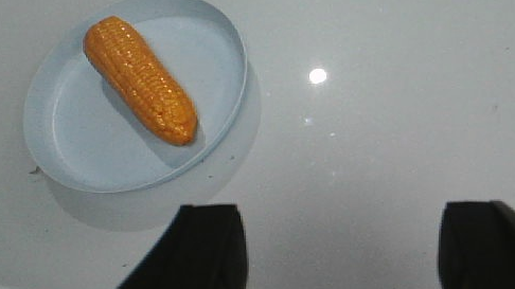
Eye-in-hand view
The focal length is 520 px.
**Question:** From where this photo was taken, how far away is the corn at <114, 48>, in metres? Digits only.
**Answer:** 0.408

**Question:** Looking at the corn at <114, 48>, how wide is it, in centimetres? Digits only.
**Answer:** 3.8

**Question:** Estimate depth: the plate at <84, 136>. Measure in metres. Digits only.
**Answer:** 0.423

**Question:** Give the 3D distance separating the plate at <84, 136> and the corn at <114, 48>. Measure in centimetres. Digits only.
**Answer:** 7.7

